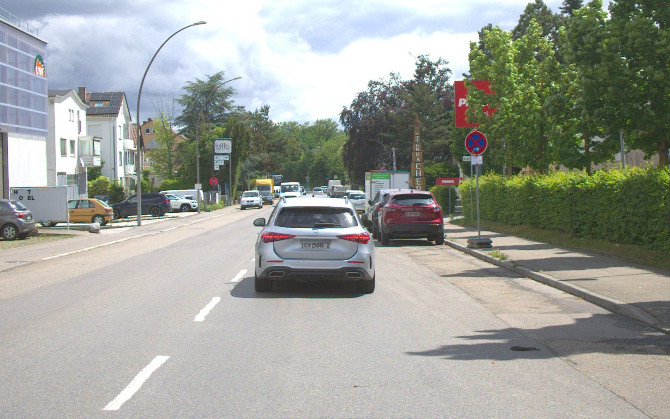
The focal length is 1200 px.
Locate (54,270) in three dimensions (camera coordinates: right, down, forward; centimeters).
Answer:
(-608, 141, 2610)

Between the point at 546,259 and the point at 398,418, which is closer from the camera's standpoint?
the point at 398,418

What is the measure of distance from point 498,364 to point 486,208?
3851 cm

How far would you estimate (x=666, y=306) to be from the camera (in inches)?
589

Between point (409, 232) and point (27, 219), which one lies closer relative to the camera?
point (409, 232)

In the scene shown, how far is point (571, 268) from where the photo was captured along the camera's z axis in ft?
73.6

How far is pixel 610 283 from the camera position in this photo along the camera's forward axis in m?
18.5

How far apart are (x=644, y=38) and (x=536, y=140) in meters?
15.2

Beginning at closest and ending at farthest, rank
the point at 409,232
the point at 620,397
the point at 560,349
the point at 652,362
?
the point at 620,397 < the point at 652,362 < the point at 560,349 < the point at 409,232

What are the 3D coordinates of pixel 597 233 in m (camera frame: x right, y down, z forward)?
(6.55, 0.70, 29.58)

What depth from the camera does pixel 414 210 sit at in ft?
113

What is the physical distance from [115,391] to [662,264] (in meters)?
14.8

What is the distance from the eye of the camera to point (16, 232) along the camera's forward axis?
141ft

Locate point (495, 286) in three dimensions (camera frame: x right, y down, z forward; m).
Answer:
(2.67, 1.33, 19.67)

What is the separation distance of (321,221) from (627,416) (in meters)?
8.98

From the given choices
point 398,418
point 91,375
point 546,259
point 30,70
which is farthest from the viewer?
point 30,70

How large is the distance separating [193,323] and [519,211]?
28.9 m

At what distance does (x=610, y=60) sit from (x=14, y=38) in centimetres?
5611

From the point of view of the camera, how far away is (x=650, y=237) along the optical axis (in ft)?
80.9

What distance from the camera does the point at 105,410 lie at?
8453mm

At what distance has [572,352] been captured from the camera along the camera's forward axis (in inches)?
457

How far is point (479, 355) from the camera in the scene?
1144 centimetres
